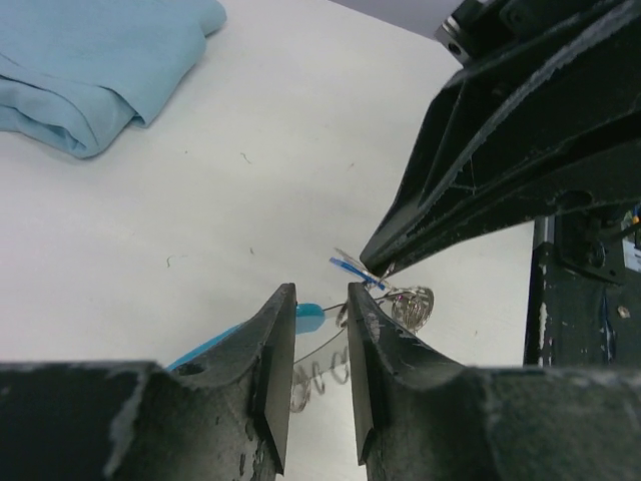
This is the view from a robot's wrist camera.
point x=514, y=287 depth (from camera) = 36.9 cm
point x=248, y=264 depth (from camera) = 33.1 cm
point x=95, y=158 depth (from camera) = 36.2 cm
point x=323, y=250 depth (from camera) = 35.2 cm
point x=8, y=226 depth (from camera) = 31.0 cm
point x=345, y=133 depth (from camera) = 44.1 cm
